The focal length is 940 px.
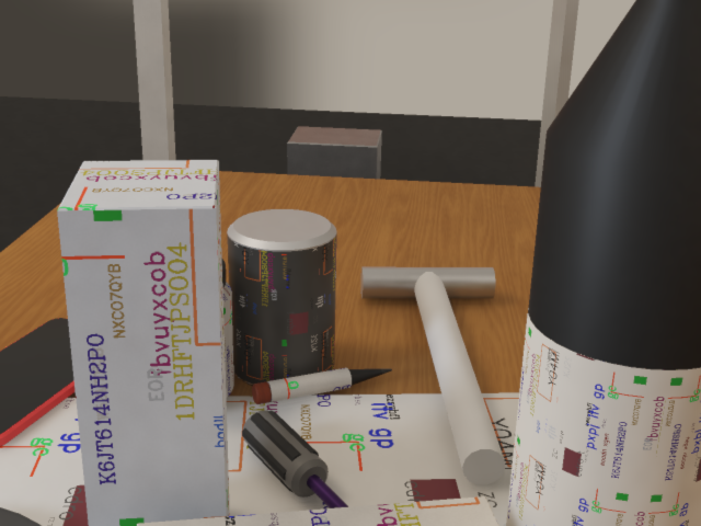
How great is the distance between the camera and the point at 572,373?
0.373 m

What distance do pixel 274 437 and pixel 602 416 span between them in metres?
0.230

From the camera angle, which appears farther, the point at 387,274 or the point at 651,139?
the point at 387,274

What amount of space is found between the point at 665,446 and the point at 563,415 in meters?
0.040

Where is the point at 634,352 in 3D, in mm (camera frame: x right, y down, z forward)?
(108, 34, 357)

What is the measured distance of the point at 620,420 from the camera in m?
0.368

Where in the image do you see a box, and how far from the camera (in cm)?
(148, 339), 40.2 cm

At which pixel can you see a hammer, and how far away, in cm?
[449, 353], 64.8 cm

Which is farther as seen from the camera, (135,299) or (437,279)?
(437,279)

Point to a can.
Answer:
[282,294]

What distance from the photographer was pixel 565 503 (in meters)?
0.393

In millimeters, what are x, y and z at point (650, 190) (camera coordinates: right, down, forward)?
(106, -26, 334)

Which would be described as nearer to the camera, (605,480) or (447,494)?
(605,480)

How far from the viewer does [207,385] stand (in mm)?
414

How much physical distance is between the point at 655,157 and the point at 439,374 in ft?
1.082

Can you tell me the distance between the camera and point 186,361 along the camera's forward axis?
1.339ft

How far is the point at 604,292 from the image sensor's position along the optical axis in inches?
13.95

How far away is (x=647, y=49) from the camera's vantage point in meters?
0.338

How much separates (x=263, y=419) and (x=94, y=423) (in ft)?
0.531

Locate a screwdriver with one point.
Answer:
[289, 457]

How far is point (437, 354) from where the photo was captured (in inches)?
25.91
